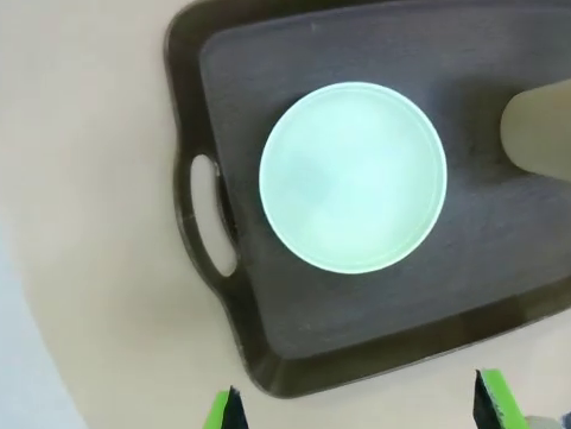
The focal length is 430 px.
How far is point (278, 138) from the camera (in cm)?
27.5
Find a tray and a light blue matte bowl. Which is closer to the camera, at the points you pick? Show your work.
Tray: at (522, 246), depth ≈ 36.7 cm
Light blue matte bowl: at (353, 164), depth ≈ 28.9 cm
Depths: 28.9 < 36.7
Closer to the camera: light blue matte bowl
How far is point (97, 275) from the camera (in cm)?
27.4
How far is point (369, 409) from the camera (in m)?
0.366
